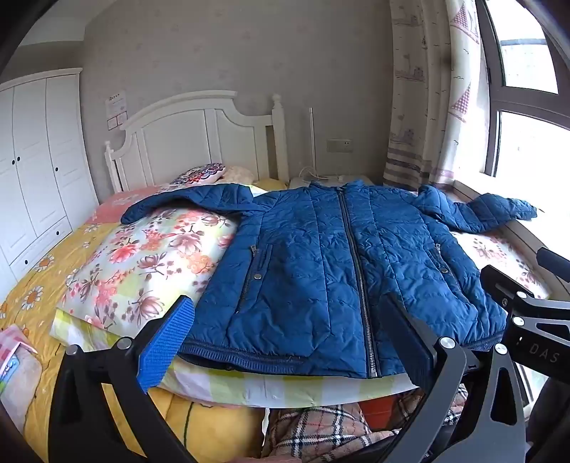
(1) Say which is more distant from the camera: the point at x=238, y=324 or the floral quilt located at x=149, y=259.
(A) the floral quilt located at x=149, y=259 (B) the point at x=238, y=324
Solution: A
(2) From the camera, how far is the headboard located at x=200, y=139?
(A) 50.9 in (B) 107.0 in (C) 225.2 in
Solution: A
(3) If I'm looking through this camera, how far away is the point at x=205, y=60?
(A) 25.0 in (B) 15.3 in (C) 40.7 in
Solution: C
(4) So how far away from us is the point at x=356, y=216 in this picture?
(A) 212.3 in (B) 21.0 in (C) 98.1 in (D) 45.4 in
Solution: B
